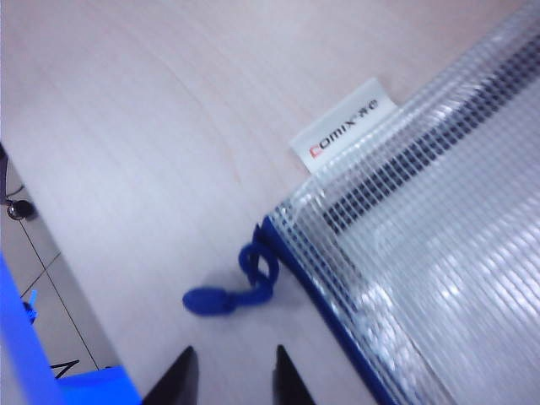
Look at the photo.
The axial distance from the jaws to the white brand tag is 0.090 m.
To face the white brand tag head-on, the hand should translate 0.035 m to the right and 0.025 m up.
